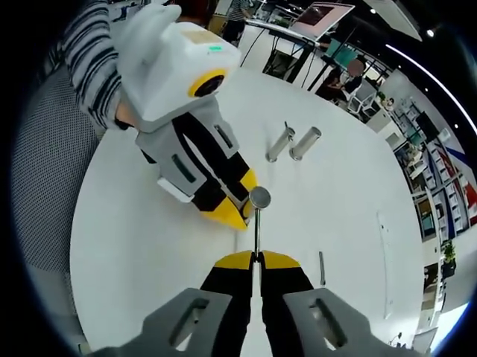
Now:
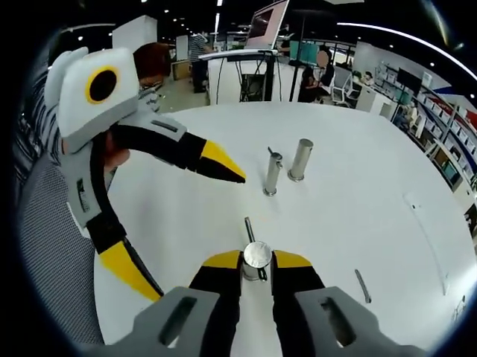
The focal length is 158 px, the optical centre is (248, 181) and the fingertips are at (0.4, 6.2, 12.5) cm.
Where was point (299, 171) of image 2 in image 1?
[300, 152]
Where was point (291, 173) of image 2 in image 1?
[293, 151]
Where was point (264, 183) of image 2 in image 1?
[269, 149]
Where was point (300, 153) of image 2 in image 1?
[307, 137]
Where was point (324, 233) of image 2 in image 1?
[304, 210]
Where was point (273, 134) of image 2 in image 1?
[287, 112]
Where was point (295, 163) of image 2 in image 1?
[300, 144]
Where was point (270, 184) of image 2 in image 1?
[274, 151]
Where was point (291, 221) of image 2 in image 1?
[280, 189]
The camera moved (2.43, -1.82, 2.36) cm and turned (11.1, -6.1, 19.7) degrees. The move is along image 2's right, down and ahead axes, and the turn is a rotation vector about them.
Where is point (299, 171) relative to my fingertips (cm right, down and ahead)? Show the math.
Match in image 1: (300, 152)
Lens distortion: too large to triangulate
Depth ≈ 22.0 cm
Right of the camera ≈ 7.4 cm
Down from the camera ≈ -1.5 cm
Offset = (right, down, depth) − fingertips = (7.4, -1.5, 22.0) − (0.4, 6.2, 12.5) = (7.0, -7.7, 9.5) cm
Is that point where the fingertips would close? no
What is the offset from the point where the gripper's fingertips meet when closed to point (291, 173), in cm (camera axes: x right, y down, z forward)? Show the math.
Match in image 1: (293, 151)
Lens distortion: small
With the camera's turn undone = (293, 151) rotated by (-11.1, 6.1, -19.7) degrees = (302, 165)
Disparity in x = 302 − 291 = 11 px
Pixels from centre = 302 − 248 = 54 px
Depth = (focal length × move right − pixels from centre × move ahead) ÷ disparity = (158 × 2.43 − 54 × 2.36) ÷ 11 = (383.94 − 127.44) ÷ 11 = 256.5 ÷ 11 = 23.3 cm
Right of the camera ≈ 6.6 cm
Down from the camera ≈ -1.3 cm
Offset = (right, down, depth) − fingertips = (6.6, -1.3, 23.3) − (0.4, 6.2, 12.5) = (6.2, -7.5, 10.8) cm
Is that point where the fingertips would close? no
